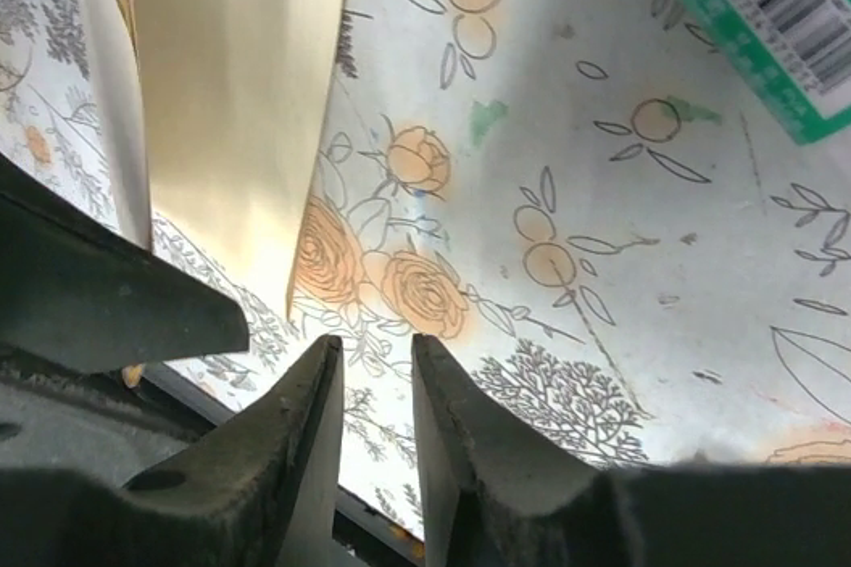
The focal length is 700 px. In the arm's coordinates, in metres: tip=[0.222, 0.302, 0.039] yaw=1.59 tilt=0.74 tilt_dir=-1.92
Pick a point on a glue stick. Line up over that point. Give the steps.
Glue stick: pixel (850, 71)
Spot straight below the gripper: (470, 273)
Error right in the picture ~ 0.063 m
Error up in the picture ~ 0.072 m
Picture right, in the arm's axes = (cos(yaw), sin(yaw)) = (cos(1.59), sin(1.59)) = (-0.019, 1.000)
Picture up, in the arm's axes = (-sin(yaw), cos(yaw)) = (-1.000, -0.019)
Move = error right * picture right + error up * picture up = 0.063 * (-0.019, 1.000) + 0.072 * (-1.000, -0.019) = (-0.073, 0.062) m
Target = tip + move = (0.222, 0.302) + (-0.073, 0.062) = (0.149, 0.364) m
Distance to move = sqrt((-0.073)**2 + 0.062**2) = 0.096 m
Already lined up (within 0.02 m)? 0.096 >= 0.02, so no
